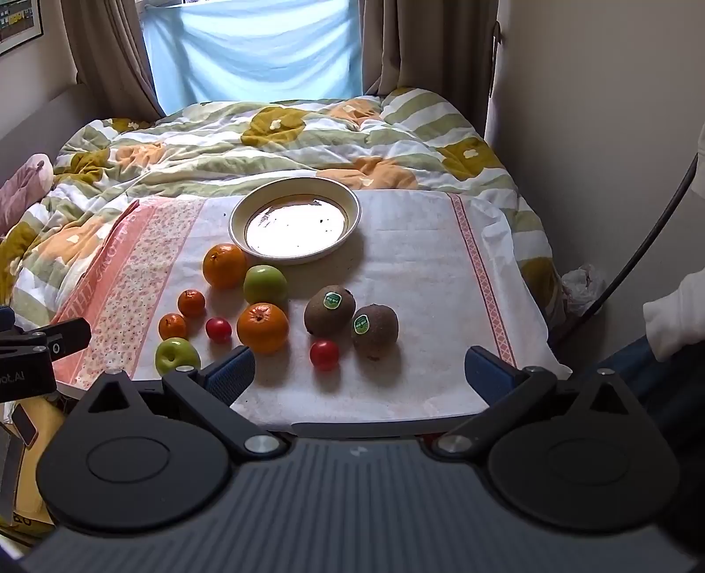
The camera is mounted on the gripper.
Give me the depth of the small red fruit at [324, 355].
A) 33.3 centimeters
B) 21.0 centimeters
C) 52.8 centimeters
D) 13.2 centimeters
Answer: A
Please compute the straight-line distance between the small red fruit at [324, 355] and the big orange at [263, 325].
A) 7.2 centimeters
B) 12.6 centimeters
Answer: A
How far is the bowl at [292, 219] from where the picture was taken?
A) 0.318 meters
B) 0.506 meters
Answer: B
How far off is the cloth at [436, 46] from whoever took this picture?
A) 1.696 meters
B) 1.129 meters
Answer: B
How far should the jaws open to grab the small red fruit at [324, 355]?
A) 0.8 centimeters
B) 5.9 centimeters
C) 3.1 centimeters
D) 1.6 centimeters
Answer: C
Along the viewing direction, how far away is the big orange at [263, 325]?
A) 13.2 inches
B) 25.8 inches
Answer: A
